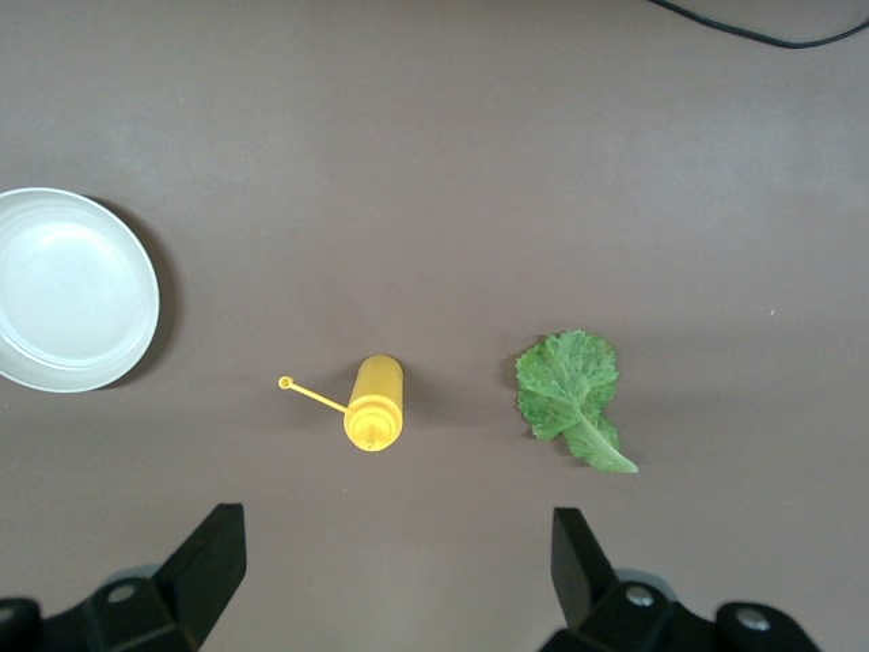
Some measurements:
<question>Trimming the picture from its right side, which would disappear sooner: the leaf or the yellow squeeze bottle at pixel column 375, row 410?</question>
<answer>The leaf.</answer>
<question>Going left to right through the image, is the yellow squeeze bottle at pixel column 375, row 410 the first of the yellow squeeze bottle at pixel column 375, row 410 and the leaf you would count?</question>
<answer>Yes.</answer>
